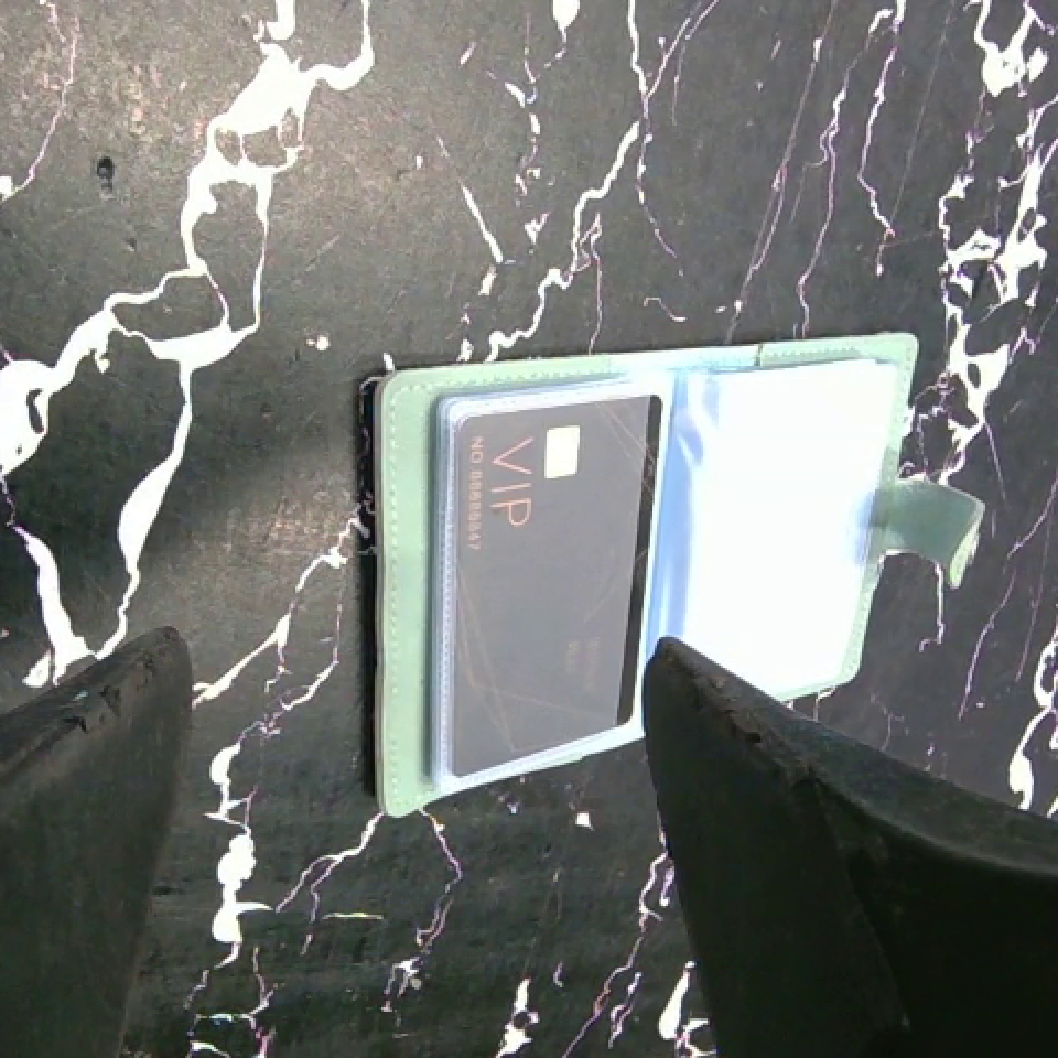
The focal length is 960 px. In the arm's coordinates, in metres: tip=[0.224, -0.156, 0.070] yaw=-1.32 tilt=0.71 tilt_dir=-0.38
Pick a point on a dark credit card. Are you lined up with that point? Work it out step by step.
Dark credit card: pixel (552, 468)
Where the gripper would land, going straight down: (292, 546)
Offset right in the image ≈ 0.056 m
Offset up in the image ≈ 0.013 m
Image right, in the arm's axes = (cos(yaw), sin(yaw)) = (cos(-1.32), sin(-1.32)) = (0.248, -0.969)
Image up, in the arm's axes = (-sin(yaw), cos(yaw)) = (0.969, 0.248)
Move = offset right × image right + offset up × image up = 0.056 × (0.248, -0.969) + 0.013 × (0.969, 0.248) = (0.026, -0.051) m
New position = tip + move = (0.224, -0.156) + (0.026, -0.051) = (0.250, -0.207) m
Length of the move = √(0.026² + (-0.051)²) = 0.057 m
Lined up (within 0.02 m)? 0.057 ≥ 0.02, so no
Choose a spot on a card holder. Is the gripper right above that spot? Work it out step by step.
Card holder: pixel (715, 545)
Where the gripper would land, going straight down: (292, 546)
Offset right in the image ≈ 0.107 m
Offset up in the image ≈ -0.014 m
Image right, in the arm's axes = (cos(yaw), sin(yaw)) = (cos(-1.32), sin(-1.32)) = (0.248, -0.969)
Image up, in the arm's axes = (-sin(yaw), cos(yaw)) = (0.969, 0.248)
Move = offset right × image right + offset up × image up = 0.107 × (0.248, -0.969) + (-0.014) × (0.969, 0.248) = (0.013, -0.107) m
New position = tip + move = (0.224, -0.156) + (0.013, -0.107) = (0.237, -0.263) m
Length of the move = √(0.013² + (-0.107)²) = 0.108 m
Lined up (within 0.02 m)? 0.108 ≥ 0.02, so no
